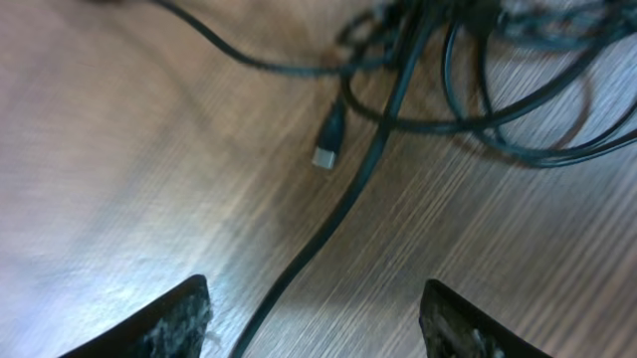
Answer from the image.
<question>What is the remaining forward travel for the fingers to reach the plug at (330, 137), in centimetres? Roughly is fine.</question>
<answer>7</answer>
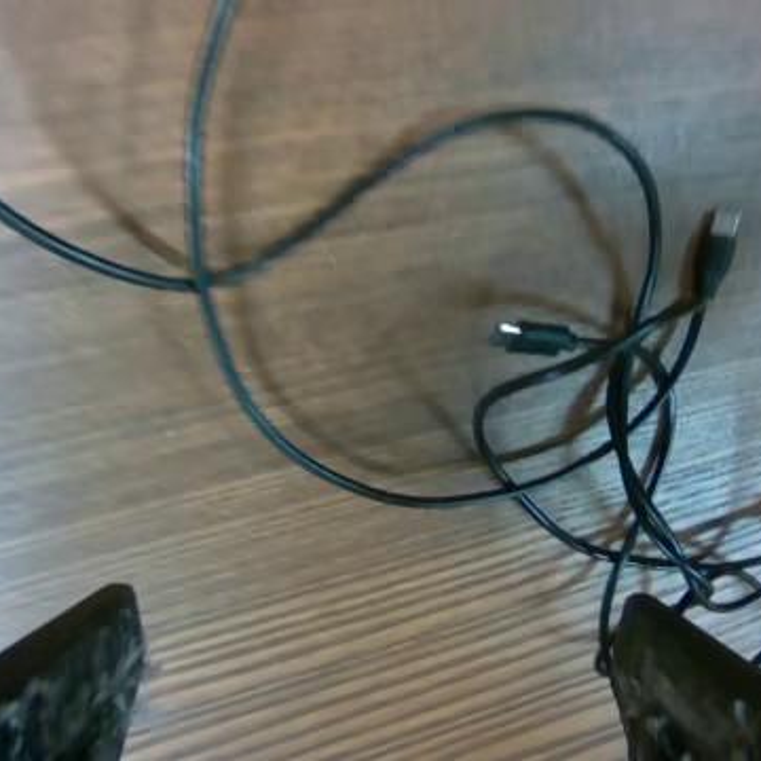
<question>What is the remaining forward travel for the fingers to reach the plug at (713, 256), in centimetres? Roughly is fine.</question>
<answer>15</answer>
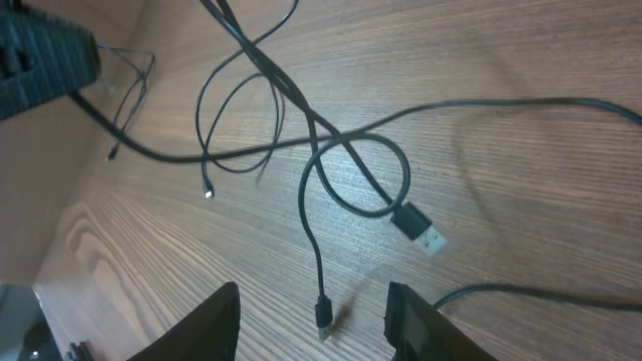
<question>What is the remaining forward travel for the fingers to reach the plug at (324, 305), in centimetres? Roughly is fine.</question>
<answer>12</answer>
